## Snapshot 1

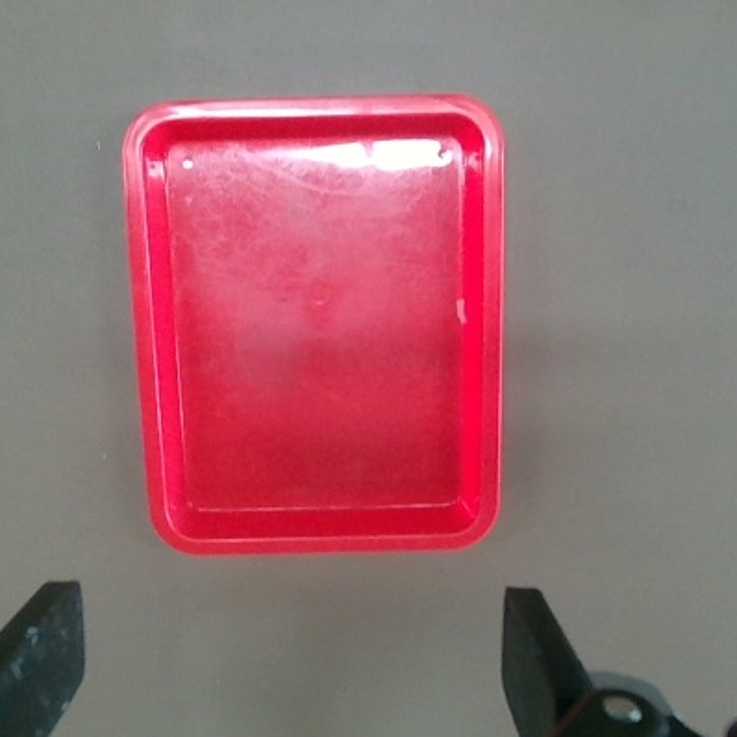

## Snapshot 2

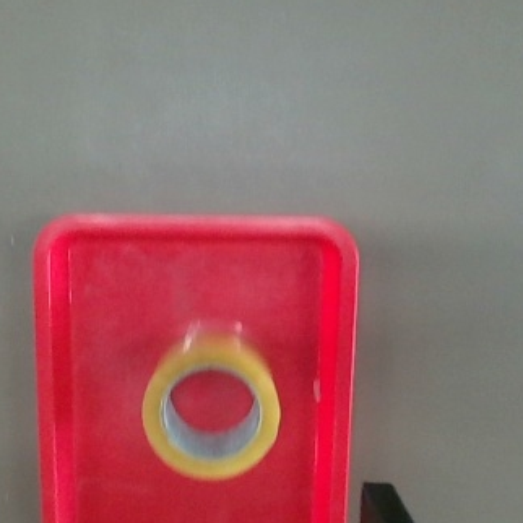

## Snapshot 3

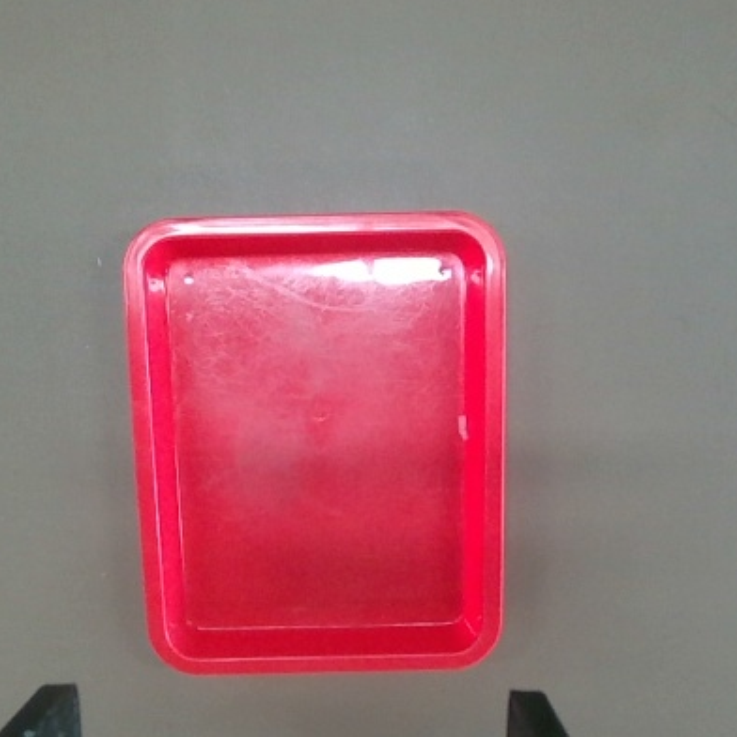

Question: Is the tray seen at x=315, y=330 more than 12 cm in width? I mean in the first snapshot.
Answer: yes

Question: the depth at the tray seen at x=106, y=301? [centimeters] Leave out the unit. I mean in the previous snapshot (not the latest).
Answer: 54.5

